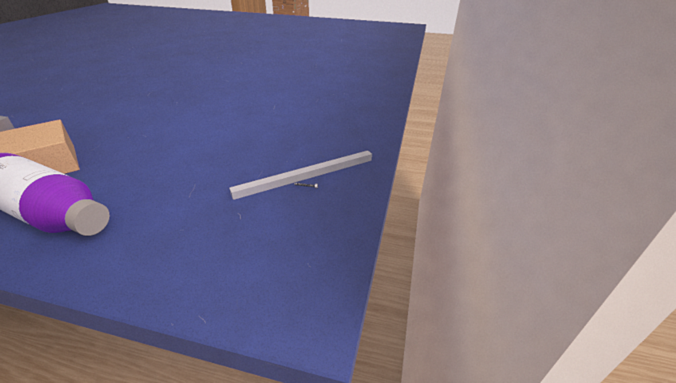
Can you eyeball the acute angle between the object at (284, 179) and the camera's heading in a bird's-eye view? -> Roughly 61 deg.
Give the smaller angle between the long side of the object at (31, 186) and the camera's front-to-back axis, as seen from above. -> Roughly 65 deg.
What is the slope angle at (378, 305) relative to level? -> Roughly 0 deg.
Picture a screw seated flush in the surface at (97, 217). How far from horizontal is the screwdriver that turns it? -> Roughly 0 deg.
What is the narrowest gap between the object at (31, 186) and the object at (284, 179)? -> Roughly 0.11 m.
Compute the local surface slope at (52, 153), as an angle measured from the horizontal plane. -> Roughly 90 deg.
